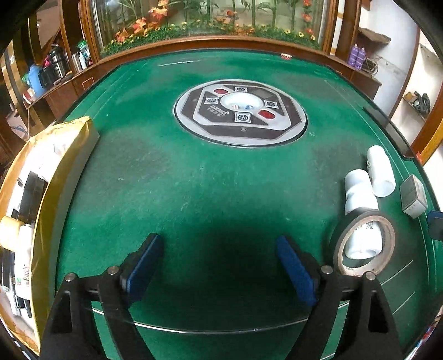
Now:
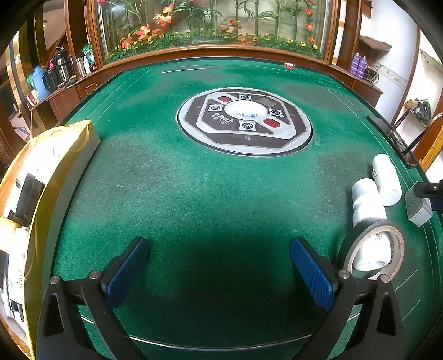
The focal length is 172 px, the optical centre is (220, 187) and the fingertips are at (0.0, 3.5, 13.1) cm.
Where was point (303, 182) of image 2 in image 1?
[296, 173]
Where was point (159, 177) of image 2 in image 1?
[159, 169]
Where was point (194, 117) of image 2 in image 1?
[190, 110]
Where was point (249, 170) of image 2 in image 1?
[244, 161]
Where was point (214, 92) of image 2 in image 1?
[211, 85]
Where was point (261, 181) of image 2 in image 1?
[256, 171]
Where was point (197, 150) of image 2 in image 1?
[194, 142]
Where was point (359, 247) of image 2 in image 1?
[349, 235]
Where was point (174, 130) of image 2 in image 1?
[172, 123]
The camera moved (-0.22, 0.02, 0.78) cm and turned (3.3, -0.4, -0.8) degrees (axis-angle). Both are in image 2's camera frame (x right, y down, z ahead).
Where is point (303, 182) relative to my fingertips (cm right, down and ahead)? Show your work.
Match in image 1: (296, 173)
Lens distortion: small
Without the rotation = (296, 173) rotated by (-3.3, 0.4, 0.8) degrees = (297, 184)
Disparity in x = 297 - 303 = -6 px, too small to triangulate
Depth: about 14.9 cm
Right of the camera: about 7.8 cm
Down from the camera: about -0.5 cm
From the fingertips = (right, down, depth) - fingertips = (7.8, -0.5, 14.9) - (0.0, 3.5, 13.1) = (7.8, -4.0, 1.8) cm
Between the fingers? no
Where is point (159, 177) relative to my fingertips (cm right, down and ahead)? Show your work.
Match in image 1: (159, 169)
Lens distortion: small
Without the rotation = (159, 169) rotated by (-3.3, 0.4, 0.8) degrees = (161, 178)
Disparity in x = 161 - 159 = 2 px, too small to triangulate
Depth: about 15.1 cm
Right of the camera: about -5.6 cm
Down from the camera: about -1.0 cm
From the fingertips = (right, down, depth) - fingertips = (-5.6, -1.0, 15.1) - (0.0, 3.5, 13.1) = (-5.6, -4.5, 2.0) cm
Between the fingers? no
